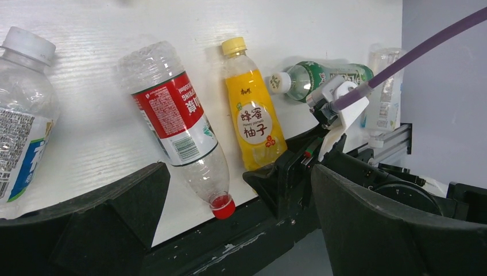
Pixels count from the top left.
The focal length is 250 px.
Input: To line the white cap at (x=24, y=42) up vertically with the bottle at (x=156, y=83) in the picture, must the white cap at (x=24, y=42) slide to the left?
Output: no
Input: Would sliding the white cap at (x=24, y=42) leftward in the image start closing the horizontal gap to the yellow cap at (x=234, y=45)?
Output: no
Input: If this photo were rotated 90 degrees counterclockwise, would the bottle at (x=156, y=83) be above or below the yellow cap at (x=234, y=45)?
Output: below
